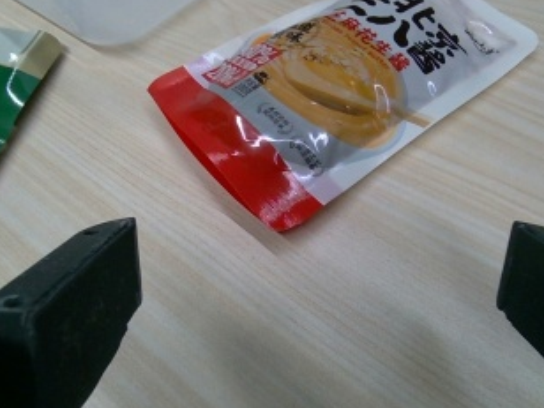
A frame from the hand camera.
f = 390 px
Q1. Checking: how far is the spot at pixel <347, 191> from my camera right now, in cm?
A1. 14.4cm

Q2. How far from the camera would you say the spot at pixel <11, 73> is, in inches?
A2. 6.7in

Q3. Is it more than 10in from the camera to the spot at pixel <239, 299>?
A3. nope

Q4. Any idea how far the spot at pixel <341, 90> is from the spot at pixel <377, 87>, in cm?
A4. 1.5cm

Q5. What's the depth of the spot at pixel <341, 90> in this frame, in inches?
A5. 5.9in

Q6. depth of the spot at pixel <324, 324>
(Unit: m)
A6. 0.120m

